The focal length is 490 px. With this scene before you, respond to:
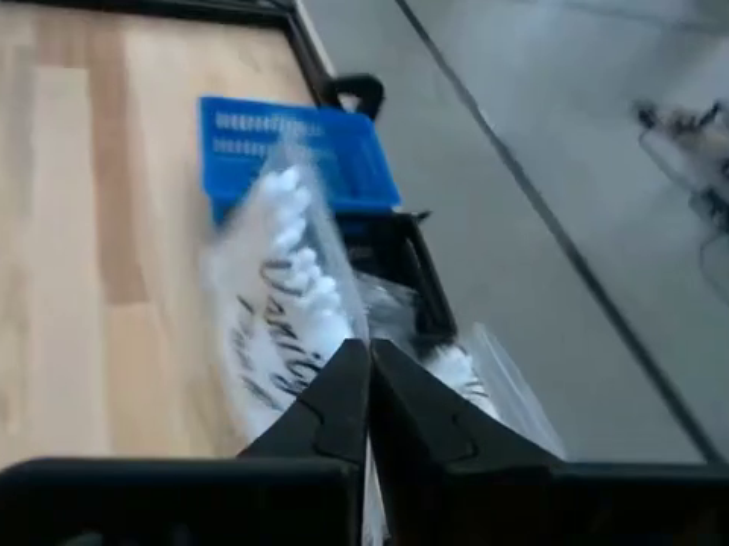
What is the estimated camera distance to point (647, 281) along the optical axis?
207.5 cm

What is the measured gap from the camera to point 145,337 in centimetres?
31.8

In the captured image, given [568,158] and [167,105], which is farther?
[568,158]

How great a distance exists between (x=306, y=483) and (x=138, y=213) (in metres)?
0.388

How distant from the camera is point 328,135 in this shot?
1.491ft

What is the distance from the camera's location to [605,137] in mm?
2688

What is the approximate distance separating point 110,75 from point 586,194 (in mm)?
2227

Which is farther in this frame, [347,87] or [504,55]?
[504,55]

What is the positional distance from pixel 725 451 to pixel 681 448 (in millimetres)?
182

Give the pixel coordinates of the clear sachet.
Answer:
(275, 304)

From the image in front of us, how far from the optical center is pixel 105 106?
43.0 cm

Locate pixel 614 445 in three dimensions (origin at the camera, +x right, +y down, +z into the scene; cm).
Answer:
(73.5, 51.1, 151.7)

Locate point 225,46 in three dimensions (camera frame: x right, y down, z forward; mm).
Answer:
(-158, -257, 546)

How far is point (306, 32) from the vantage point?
1.941 feet

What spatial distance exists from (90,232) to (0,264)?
0.062m

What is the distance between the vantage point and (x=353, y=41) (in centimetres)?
241.5

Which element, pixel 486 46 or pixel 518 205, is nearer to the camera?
pixel 518 205

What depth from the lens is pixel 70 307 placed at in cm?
31.2
